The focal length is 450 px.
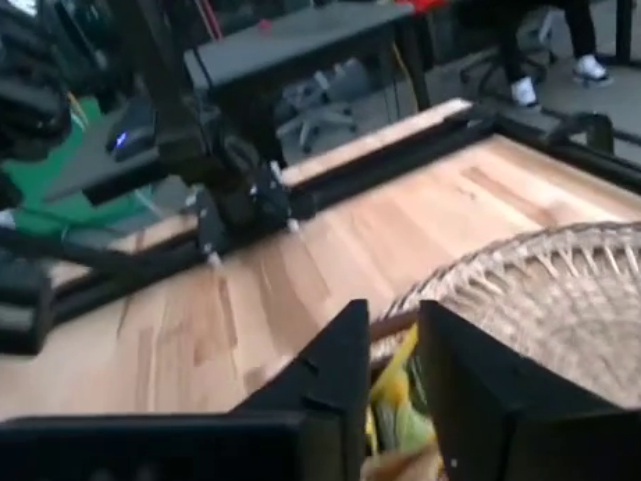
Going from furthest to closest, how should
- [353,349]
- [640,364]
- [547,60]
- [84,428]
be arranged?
[547,60]
[640,364]
[353,349]
[84,428]

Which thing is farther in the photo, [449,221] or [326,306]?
[449,221]

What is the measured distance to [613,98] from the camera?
8.097 feet

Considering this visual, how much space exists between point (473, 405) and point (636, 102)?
2981 mm

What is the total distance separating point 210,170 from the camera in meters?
0.518

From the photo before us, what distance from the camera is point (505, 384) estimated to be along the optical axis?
63mm

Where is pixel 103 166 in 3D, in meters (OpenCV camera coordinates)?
(-0.398, -0.137, 0.861)

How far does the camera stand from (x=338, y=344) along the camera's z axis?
0.259 feet

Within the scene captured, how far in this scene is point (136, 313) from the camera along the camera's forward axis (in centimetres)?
53.4

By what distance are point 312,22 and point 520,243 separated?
90.1 centimetres

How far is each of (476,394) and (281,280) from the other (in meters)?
0.432

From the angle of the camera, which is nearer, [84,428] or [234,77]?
[84,428]

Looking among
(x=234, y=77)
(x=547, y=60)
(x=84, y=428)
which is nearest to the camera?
(x=84, y=428)

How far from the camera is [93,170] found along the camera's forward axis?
86.2 centimetres

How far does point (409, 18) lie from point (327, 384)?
0.963m

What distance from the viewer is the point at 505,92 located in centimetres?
299.3

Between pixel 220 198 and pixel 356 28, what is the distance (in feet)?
1.700

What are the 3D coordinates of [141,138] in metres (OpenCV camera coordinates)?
(-0.333, -0.191, 0.868)

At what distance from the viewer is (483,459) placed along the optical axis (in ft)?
0.218

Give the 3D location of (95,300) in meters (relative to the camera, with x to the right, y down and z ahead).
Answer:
(-0.274, 0.074, 0.572)

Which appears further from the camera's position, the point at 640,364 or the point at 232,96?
the point at 232,96

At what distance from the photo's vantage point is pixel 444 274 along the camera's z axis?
401 millimetres

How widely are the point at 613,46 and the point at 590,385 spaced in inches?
140.64
